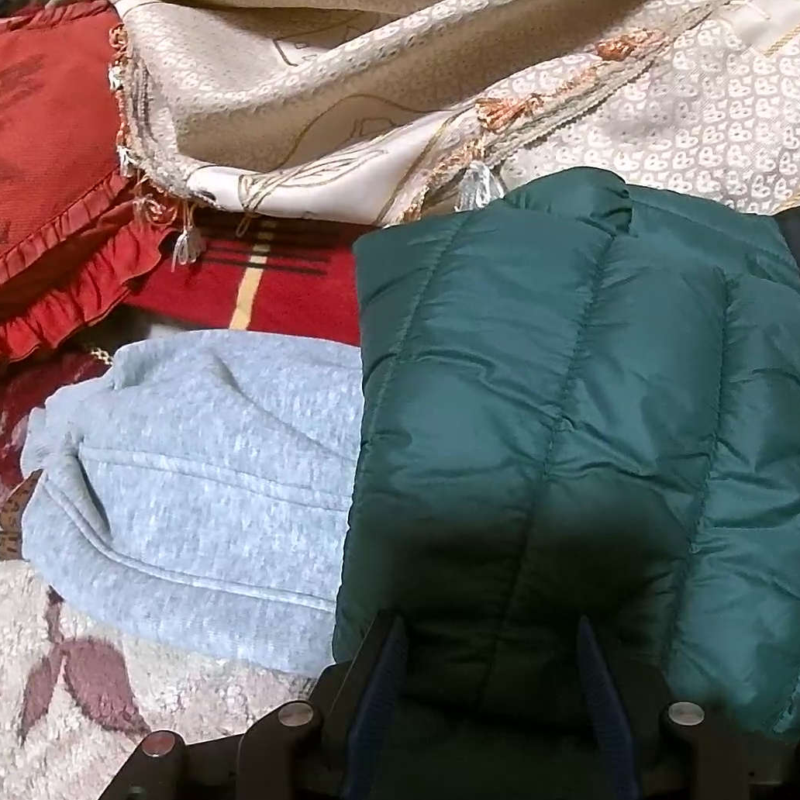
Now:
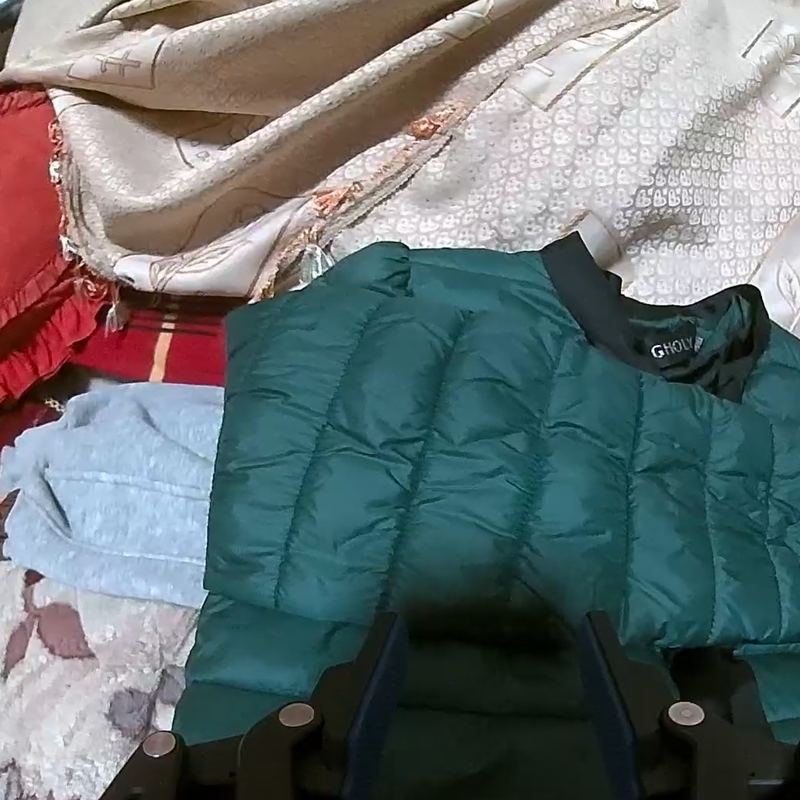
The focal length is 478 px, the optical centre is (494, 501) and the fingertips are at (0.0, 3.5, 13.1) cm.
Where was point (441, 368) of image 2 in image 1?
[719, 348]
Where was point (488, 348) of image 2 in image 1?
[772, 326]
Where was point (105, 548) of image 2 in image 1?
[163, 571]
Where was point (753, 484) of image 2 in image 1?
out of view
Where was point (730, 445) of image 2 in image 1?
out of view
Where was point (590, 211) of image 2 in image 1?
out of view
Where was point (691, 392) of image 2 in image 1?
out of view
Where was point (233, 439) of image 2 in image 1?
[395, 423]
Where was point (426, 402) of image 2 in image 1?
[709, 398]
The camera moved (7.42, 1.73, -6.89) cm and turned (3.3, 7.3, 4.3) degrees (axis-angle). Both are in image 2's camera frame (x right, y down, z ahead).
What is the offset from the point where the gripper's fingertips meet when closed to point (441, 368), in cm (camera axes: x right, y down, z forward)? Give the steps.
In image 1: (719, 348)
Lens distortion: too large to triangulate
Estimated depth ≈ 21.2 cm
Right of the camera ≈ -2.4 cm
Down from the camera ≈ -6.1 cm
Offset = (right, down, depth) − fingertips = (-2.4, -6.1, 21.2) − (0.0, 3.5, 13.1) = (-2.4, -9.6, 8.1) cm
Between the fingers? no
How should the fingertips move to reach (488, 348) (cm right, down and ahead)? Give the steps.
In image 1: (772, 326)
Lens distortion: too large to triangulate
Estimated depth ≈ 22.0 cm
Right of the camera ≈ -0.3 cm
Down from the camera ≈ -7.3 cm
Offset = (right, down, depth) − fingertips = (-0.3, -7.3, 22.0) − (0.0, 3.5, 13.1) = (-0.3, -10.8, 8.9) cm
Between the fingers? no
